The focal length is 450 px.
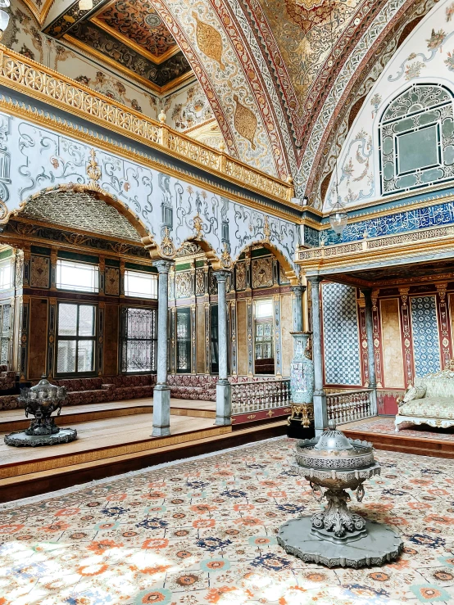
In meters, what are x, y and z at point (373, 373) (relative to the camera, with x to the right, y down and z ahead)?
(3.08, 1.50, 9.58)

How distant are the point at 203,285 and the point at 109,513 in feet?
27.9

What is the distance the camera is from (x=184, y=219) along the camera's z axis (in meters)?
7.51

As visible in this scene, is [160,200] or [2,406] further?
[2,406]

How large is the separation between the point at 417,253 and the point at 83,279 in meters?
8.02

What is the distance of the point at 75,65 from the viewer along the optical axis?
10062 millimetres

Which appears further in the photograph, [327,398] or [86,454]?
[327,398]

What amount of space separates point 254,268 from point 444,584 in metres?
8.94

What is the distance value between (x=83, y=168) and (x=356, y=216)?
6160mm

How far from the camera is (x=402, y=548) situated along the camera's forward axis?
3473mm

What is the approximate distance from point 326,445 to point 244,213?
231 inches

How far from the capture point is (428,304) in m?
9.05

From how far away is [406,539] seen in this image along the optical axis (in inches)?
146

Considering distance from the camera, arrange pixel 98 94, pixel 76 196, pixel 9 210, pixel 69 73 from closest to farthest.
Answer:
pixel 9 210, pixel 98 94, pixel 76 196, pixel 69 73

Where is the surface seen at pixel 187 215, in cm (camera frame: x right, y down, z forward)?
(-66, -145, 757)

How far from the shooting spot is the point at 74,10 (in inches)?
356

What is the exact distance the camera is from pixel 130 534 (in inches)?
152

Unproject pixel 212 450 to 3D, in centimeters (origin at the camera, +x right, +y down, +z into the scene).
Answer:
(-23, 239, 734)

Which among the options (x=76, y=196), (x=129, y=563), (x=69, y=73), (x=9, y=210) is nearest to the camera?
(x=129, y=563)

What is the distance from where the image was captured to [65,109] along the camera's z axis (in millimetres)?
5875

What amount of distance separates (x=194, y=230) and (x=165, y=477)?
12.9 feet

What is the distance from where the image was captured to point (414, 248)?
6996 mm

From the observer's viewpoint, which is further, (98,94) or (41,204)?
(41,204)
